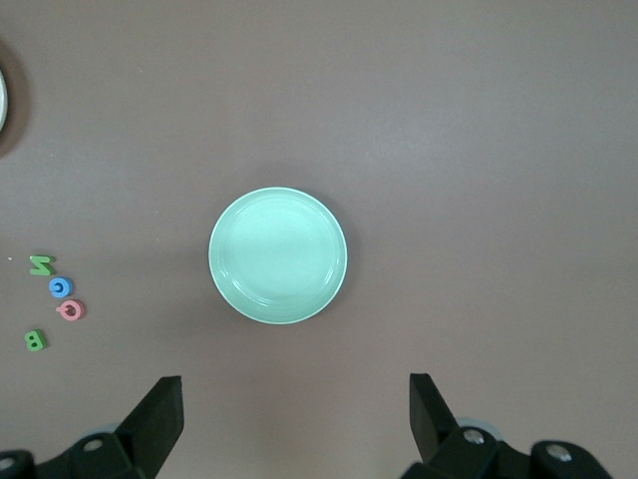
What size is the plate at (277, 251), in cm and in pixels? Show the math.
Real span ~ 19.6 cm
Opposite edges: (209, 255), (346, 255)
Span in pixels = 346 - 209 = 137 px
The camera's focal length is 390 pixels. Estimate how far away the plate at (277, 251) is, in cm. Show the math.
Depth = focal length * real span / span in pixels = 390 * 19.6 / 137 = 55.8 cm
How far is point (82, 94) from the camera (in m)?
0.555
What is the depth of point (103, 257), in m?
0.586
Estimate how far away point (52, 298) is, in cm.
59.8
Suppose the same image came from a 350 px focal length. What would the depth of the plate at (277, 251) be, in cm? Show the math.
Depth = focal length * real span / span in pixels = 350 * 19.6 / 137 = 50.1 cm
